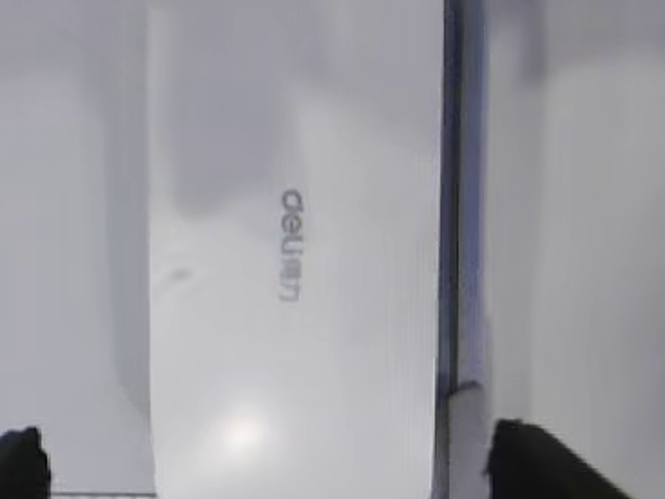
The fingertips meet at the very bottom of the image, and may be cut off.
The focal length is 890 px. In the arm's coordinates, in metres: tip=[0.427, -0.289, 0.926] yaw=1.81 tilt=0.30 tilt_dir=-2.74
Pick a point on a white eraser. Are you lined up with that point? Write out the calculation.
White eraser: at (298, 229)
Where the gripper would land: (273, 366)
Error right in the image ≈ 0.005 m
Error up in the image ≈ 0.030 m
Image right, in the arm's axes = (cos(yaw), sin(yaw)) = (cos(1.81), sin(1.81)) = (-0.237, 0.972)
Image up, in the arm's axes = (-sin(yaw), cos(yaw)) = (-0.972, -0.237)
Move = error right * image right + error up * image up = 0.005 * (-0.237, 0.972) + 0.030 * (-0.972, -0.237) = (-0.030, -0.002) m
Target = tip + move = (0.427, -0.289) + (-0.030, -0.002) = (0.397, -0.291) m
Length of the move = sqrt((-0.030)^2 + (-0.002)^2) = 0.030 m
Lined up (within 0.02 m)? 0.030 >= 0.02, so no
